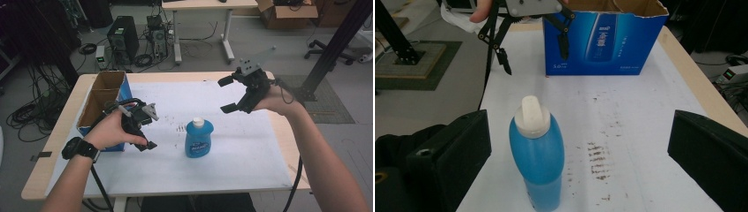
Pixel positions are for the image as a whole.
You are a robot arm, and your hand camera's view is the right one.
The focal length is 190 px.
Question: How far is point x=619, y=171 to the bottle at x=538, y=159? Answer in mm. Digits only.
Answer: 212

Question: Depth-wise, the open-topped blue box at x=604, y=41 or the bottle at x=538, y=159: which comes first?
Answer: bottle

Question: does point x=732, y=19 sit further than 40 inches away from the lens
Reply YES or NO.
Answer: YES

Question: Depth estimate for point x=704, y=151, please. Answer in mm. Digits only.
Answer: 74

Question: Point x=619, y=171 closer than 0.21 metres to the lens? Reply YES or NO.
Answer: NO

